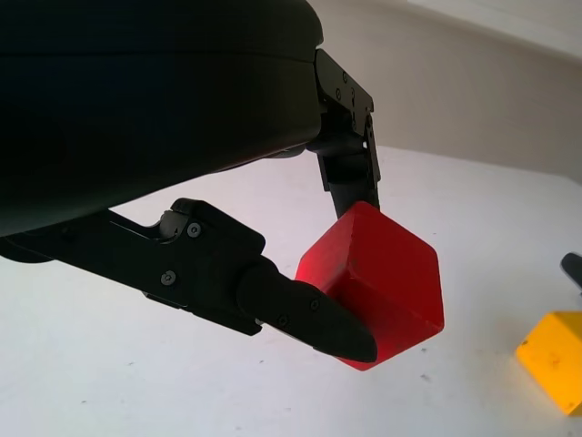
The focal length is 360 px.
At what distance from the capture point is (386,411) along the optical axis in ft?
0.69

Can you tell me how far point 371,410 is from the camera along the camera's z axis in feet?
0.69

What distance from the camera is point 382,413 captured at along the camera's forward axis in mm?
208

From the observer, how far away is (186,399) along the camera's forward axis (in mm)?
192
